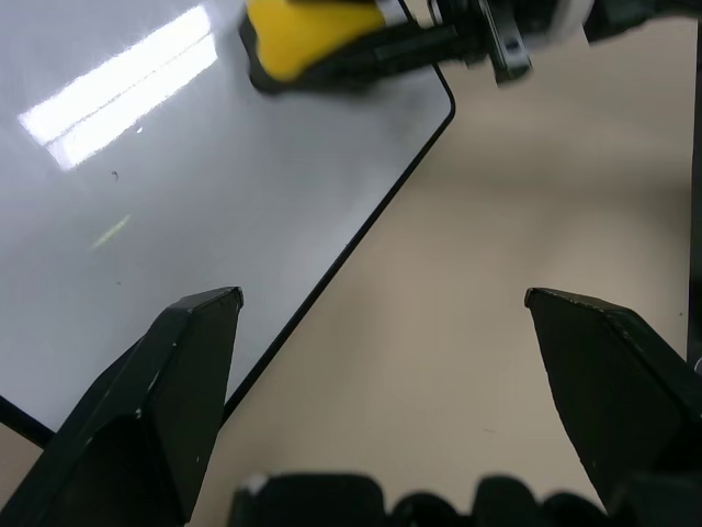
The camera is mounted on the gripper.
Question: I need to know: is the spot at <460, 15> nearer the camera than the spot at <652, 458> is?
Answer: No.

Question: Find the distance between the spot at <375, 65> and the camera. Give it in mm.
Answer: About 184 mm from the camera.

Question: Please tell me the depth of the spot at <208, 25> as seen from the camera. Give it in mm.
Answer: Roughly 177 mm from the viewpoint.

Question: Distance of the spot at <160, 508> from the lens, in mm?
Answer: Around 67 mm.

